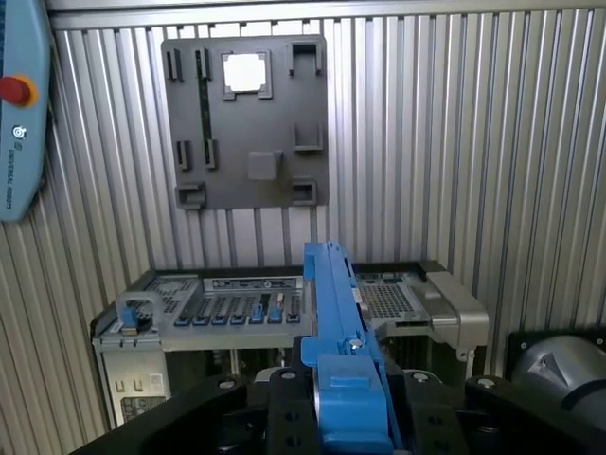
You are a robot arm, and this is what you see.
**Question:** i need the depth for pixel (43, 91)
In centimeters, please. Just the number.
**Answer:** 43.6

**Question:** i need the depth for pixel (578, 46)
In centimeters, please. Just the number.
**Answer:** 48.1

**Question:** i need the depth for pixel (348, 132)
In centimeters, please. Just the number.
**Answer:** 50.5

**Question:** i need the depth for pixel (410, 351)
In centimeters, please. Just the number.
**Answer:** 56.4

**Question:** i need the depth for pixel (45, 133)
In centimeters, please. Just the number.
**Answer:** 48.5

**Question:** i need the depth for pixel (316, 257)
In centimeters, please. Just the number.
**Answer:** 23.6

